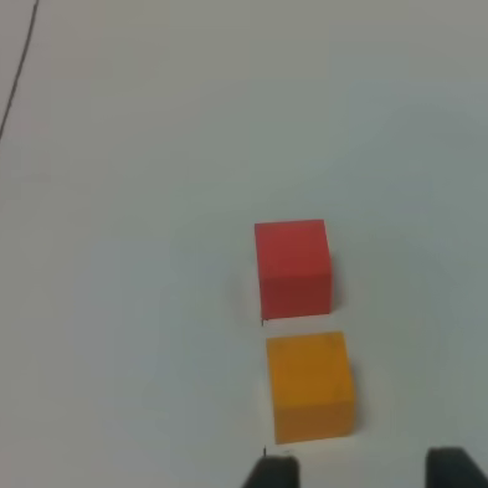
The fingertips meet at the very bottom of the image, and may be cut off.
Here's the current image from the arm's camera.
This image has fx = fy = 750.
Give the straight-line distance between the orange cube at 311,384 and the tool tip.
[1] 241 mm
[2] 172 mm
1
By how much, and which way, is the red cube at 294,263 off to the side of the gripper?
Left: 14 mm.
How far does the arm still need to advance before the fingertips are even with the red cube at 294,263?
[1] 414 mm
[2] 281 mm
2
